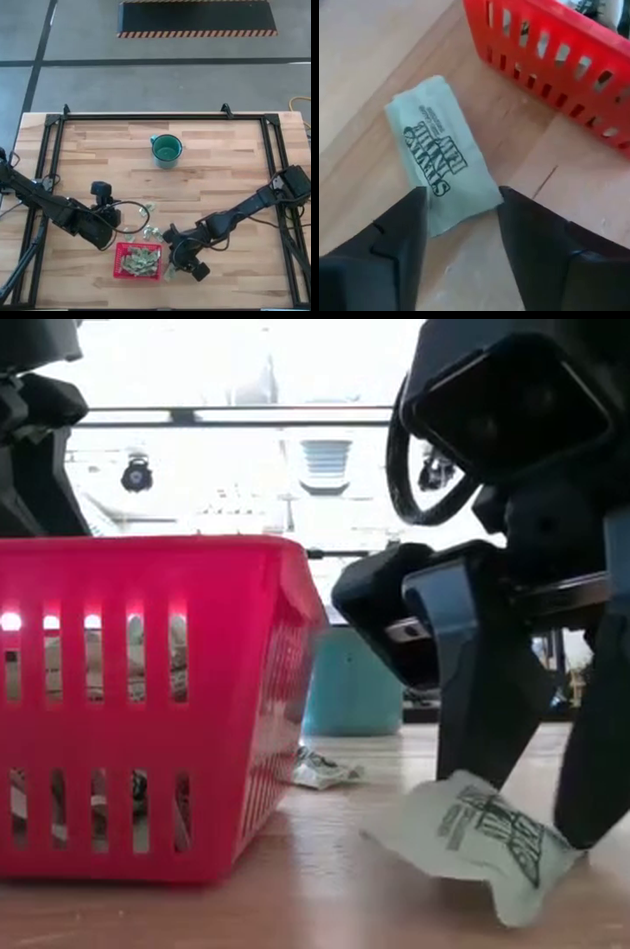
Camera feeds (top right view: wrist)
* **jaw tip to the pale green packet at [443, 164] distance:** 1.8 centimeters
